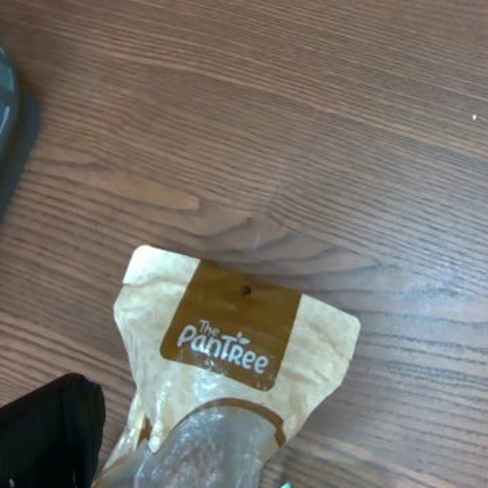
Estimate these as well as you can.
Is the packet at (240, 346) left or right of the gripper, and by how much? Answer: Left: 3.7 cm.
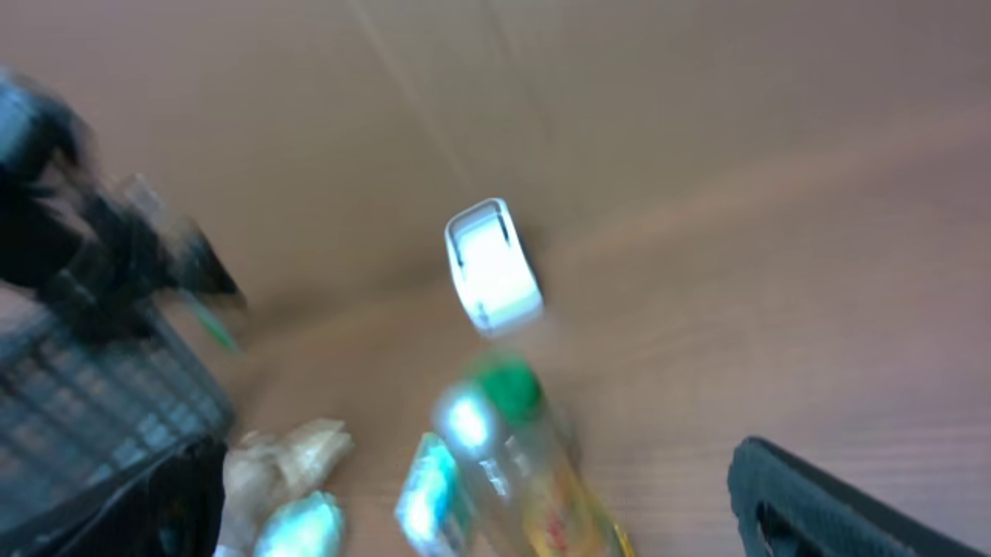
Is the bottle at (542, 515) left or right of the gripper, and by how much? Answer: Right: 2.4 cm.
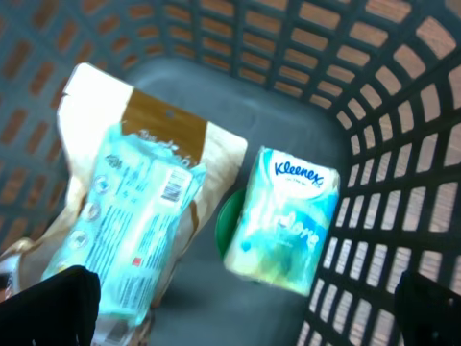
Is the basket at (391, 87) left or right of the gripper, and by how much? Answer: Right: 10.2 cm.
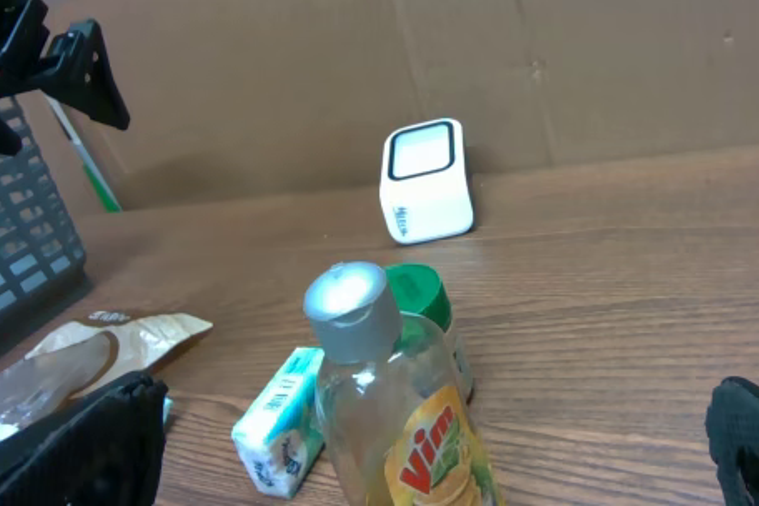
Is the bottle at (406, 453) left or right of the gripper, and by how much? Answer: Left: 1.7 cm.
